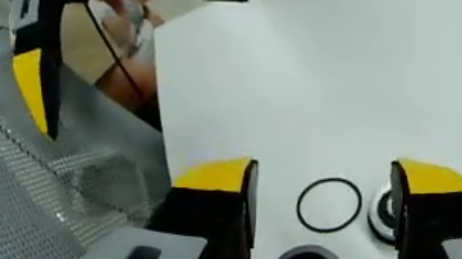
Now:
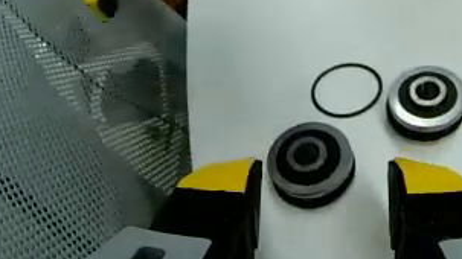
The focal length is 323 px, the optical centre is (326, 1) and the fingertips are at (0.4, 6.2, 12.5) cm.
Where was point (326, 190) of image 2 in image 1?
out of view
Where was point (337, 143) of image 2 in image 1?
out of view
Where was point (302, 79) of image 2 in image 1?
[286, 199]
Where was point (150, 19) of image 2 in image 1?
[118, 128]
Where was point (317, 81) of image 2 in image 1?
[301, 198]
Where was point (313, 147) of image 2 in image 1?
out of view
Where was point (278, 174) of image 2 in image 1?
out of view
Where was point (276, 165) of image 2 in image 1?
out of view
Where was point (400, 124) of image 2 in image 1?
[383, 236]
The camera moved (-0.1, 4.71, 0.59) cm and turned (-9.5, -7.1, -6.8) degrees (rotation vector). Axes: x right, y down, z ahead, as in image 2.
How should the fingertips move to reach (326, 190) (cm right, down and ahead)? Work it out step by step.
Match in image 1: out of view, so can't triangulate
Depth by eye ≈ 12.5 cm
Right of the camera ≈ 0.0 cm
Down from the camera ≈ 8.3 cm
Offset = (right, down, depth) - fingertips = (0.0, 8.3, 12.5) - (0.4, 6.2, 12.5) = (-0.4, 2.1, 0.0) cm
Between the fingers? no
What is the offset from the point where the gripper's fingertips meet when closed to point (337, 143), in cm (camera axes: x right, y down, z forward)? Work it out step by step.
Match in image 1: out of view, so can't triangulate
Depth by eye ≈ 14.3 cm
Right of the camera ≈ 0.5 cm
Down from the camera ≈ 6.8 cm
Offset = (right, down, depth) - fingertips = (0.5, 6.8, 14.3) - (0.4, 6.2, 12.5) = (0.1, 0.6, 1.8) cm
Between the fingers? no
